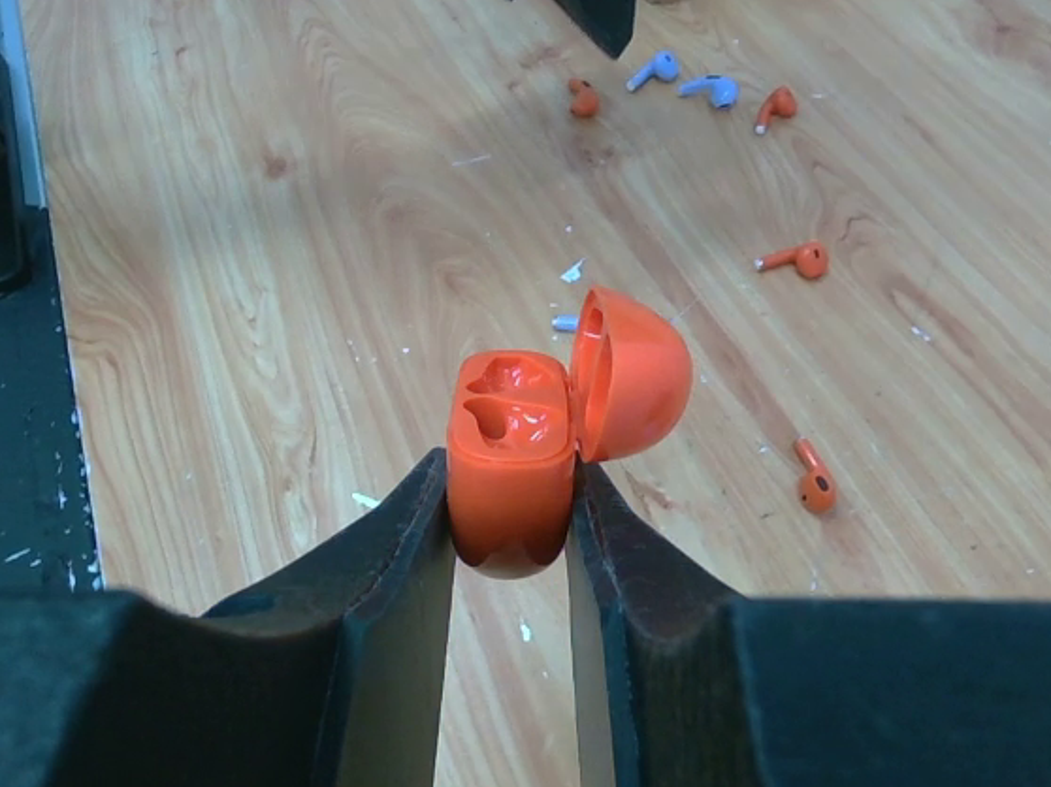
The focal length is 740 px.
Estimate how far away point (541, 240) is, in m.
0.36
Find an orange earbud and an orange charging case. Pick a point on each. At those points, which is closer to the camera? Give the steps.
Orange earbud: pixel (816, 486), depth ≈ 28.0 cm
Orange charging case: pixel (522, 417), depth ≈ 12.0 cm
Comparison: 12.0 < 28.0
Closer to the camera: orange charging case
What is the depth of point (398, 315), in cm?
33.7
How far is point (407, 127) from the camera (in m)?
0.41
